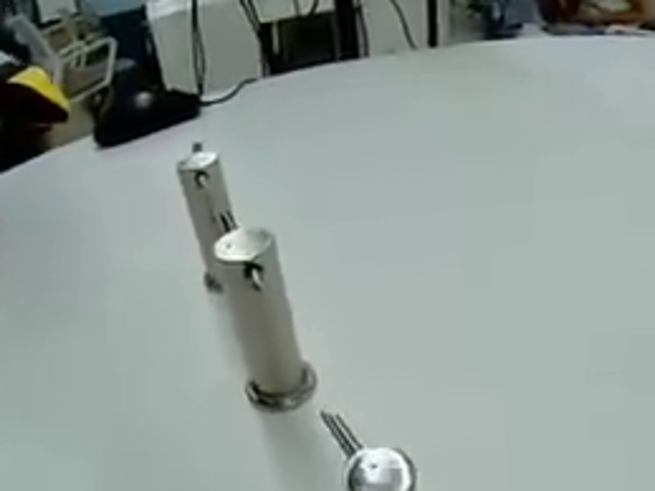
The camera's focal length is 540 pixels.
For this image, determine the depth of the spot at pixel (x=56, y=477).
6.7 inches

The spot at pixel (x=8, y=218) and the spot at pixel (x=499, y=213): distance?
14.9 inches

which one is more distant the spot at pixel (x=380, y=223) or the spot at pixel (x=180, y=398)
the spot at pixel (x=380, y=223)

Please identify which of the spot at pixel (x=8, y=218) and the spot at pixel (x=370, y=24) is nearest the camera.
the spot at pixel (x=8, y=218)

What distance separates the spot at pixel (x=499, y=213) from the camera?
11.0 inches

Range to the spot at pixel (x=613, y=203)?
11.0 inches

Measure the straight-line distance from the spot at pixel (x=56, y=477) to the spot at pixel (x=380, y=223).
7.8 inches

